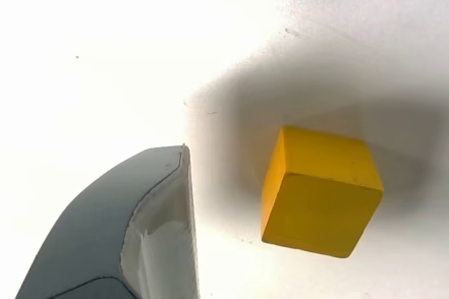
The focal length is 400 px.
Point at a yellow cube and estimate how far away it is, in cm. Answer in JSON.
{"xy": [323, 186], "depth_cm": 15.8}
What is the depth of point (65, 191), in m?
0.23
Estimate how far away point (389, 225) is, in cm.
21.1
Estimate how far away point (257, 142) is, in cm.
19.6
